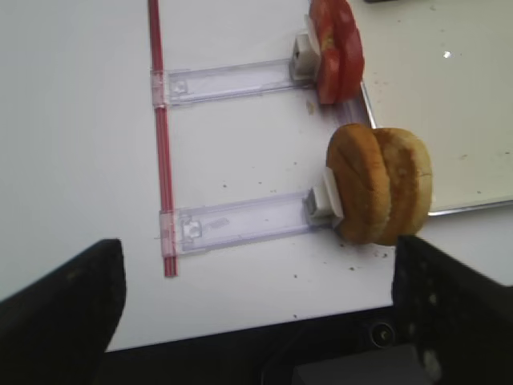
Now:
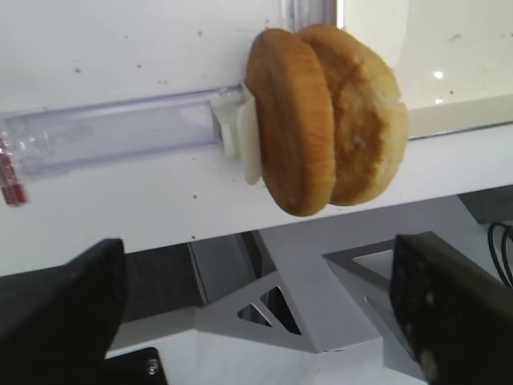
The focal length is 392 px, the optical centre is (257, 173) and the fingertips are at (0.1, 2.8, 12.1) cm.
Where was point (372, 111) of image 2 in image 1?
[404, 148]
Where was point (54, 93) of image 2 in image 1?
[210, 197]
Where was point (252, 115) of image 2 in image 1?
[332, 174]
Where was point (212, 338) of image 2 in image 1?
out of view
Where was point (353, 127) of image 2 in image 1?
[396, 165]
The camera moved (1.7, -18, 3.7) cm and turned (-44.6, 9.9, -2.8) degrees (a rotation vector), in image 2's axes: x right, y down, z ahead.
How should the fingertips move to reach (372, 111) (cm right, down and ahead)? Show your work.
Same point in image 1: (404, 148)
Lens distortion: small
Corrected for the turn = (404, 148) rotated by (44.6, -9.9, 2.8) degrees = (387, -239)
Shift in y = -239 - 111 = -350 px
Pixels from centre = -239 - 173 = -412 px
Depth = (focal length × move down - pixels from centre × move ahead) / shift = (392 × (-18) - (-412) × 3.7) / (-350) = (-7056 - (-1524.4)) / (-350) = -5531.6 / (-350) = 15.8 cm
Right of the camera = (x - centre x) × depth / focal length = (372 - 257) × 15.8 / 392 = 4.6 cm
Down from the camera = (y - centre y) × depth / focal length = (111 - 173) × 15.8 / 392 = -2.5 cm
From the fingertips = (right, down, depth) - fingertips = (4.6, -2.5, 15.8) - (0.1, 2.8, 12.1) = (4.5, -5.3, 3.7) cm
Would closing now pinch that exact spot? no
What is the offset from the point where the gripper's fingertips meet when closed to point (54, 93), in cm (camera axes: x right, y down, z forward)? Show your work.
Same point in image 1: (210, 197)
Lens distortion: small
Corrected for the turn = (210, 197) rotated by (44.6, -9.9, 2.8) degrees = (115, -184)
Shift in y = -184 - 93 = -277 px
Pixels from centre = -184 - 173 = -357 px
Depth = (focal length × move down - pixels from centre × move ahead) / shift = (392 × (-18) - (-357) × 3.7) / (-277) = (-7056 - (-1320.9)) / (-277) = -5735.1 / (-277) = 20.7 cm
Right of the camera = (x - centre x) × depth / focal length = (54 - 257) × 20.7 / 392 = -10.7 cm
Down from the camera = (y - centre y) × depth / focal length = (93 - 173) × 20.7 / 392 = -4.2 cm
From the fingertips = (right, down, depth) - fingertips = (-10.7, -4.2, 20.7) - (0.1, 2.8, 12.1) = (-10.8, -7.0, 8.6) cm
Would closing now pinch that exact spot? no
